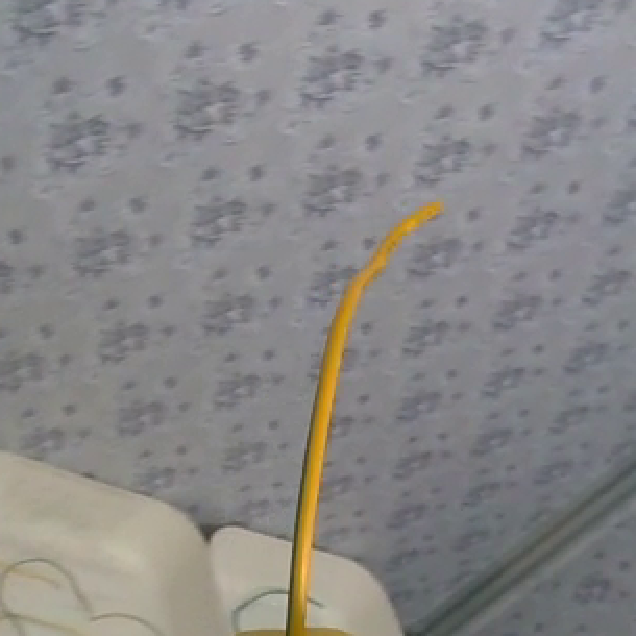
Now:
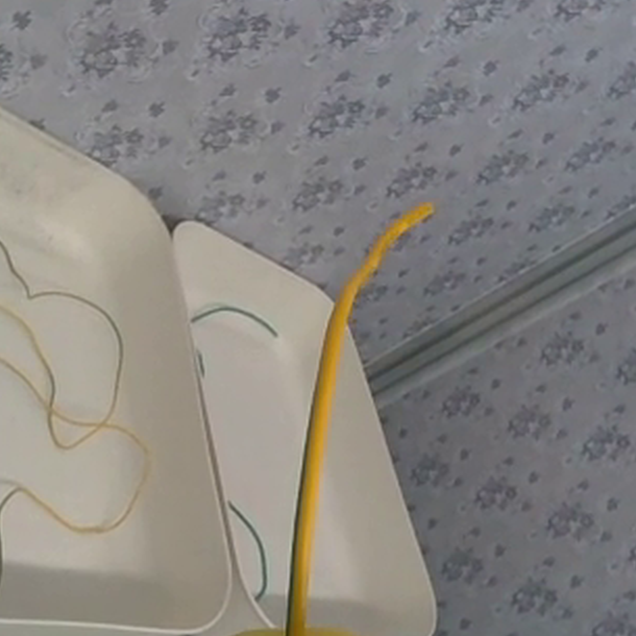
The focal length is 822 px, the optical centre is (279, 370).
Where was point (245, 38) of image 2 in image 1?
[242, 391]
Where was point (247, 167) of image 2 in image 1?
[266, 479]
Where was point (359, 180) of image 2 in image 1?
[366, 472]
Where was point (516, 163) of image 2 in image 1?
[502, 437]
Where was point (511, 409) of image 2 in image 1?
out of view
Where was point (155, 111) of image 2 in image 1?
[181, 451]
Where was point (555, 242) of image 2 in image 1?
[565, 491]
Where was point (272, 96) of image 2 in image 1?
[274, 426]
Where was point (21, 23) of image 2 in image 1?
[69, 412]
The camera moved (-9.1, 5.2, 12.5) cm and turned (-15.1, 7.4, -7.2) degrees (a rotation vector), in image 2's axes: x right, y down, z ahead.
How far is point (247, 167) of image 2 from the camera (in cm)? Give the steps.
In image 1: (266, 479)
Lens distortion: small
Without the rotation = (266, 479) rotated by (15.1, -7.4, 7.2) degrees = (159, 252)
Disparity in x = 159 − 247 = -88 px
Pixels from centre = 159 − 279 = -120 px
Depth = (focal length × move right − pixels from centre × move ahead) ÷ disparity = (822 × (-9.1) − (-120) × 12.5) ÷ (-88) = (-7480.2 − (-1500)) ÷ (-88) = -5980.2 ÷ (-88) = 68.0 cm
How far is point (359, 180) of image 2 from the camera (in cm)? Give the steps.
In image 1: (366, 472)
Lens distortion: small
Without the rotation = (366, 472) rotated by (15.1, -7.4, 7.2) degrees = (259, 258)
Disparity in x = 259 − 359 = -100 px
Pixels from centre = 259 − 279 = -20 px
Depth = (focal length × move right − pixels from centre × move ahead) ÷ disparity = (822 × (-9.1) − (-20) × 12.5) ÷ (-100) = (-7480.2 − (-250)) ÷ (-100) = -7230.2 ÷ (-100) = 72.3 cm
